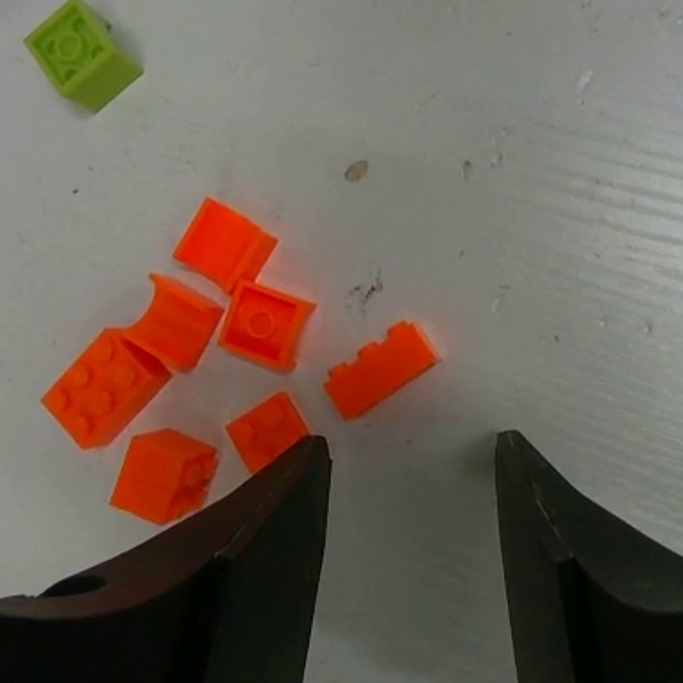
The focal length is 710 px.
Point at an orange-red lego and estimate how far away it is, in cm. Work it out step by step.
Pixel: (387, 365)
Endpoints: (333, 400), (424, 338)
Span in pixels = √((424 - 333)² + (400 - 338)²) = 110 px
Real span ≈ 2.5 cm
Distance = focal length × real span / span in pixels = 710 × 2.5 / 110 = 16.1 cm
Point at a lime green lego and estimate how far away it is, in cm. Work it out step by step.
Pixel: (72, 47)
Endpoints: (51, 83), (108, 34)
Span in pixels = √((108 - 51)² + (83 - 34)²) = 75 px
Real span ≈ 1.7 cm
Distance = focal length × real span / span in pixels = 710 × 1.7 / 75 = 16.1 cm
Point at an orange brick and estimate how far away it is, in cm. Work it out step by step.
Pixel: (272, 428)
Endpoints: (238, 450), (299, 412)
Span in pixels = √((299 - 238)² + (450 - 412)²) = 72 px
Real span ≈ 1.6 cm
Distance = focal length × real span / span in pixels = 710 × 1.6 / 72 = 15.8 cm
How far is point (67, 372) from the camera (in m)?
0.157
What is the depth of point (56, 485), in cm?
16.8
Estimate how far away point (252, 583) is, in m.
0.085
